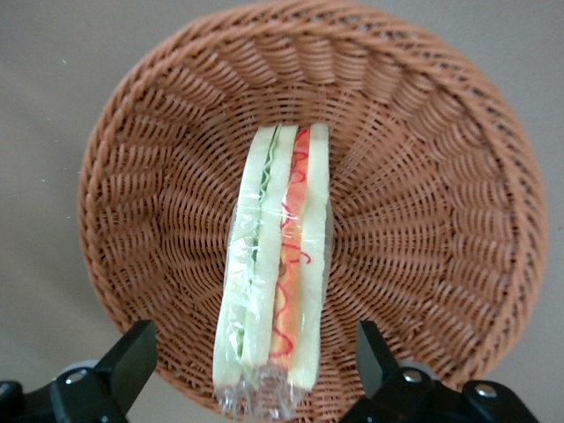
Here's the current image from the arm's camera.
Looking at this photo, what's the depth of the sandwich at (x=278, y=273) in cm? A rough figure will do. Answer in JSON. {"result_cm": 17}
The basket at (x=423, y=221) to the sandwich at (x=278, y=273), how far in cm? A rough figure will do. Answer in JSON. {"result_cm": 13}
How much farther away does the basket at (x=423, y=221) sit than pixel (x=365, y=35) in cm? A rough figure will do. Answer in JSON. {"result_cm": 7}
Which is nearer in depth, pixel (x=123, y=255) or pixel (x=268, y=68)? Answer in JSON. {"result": "pixel (x=268, y=68)"}
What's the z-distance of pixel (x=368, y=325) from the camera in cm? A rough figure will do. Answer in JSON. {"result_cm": 14}
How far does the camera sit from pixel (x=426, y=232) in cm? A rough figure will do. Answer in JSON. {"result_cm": 24}
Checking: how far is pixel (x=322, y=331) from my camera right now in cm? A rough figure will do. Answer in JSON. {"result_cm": 28}
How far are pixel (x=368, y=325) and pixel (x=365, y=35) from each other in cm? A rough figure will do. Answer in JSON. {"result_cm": 14}
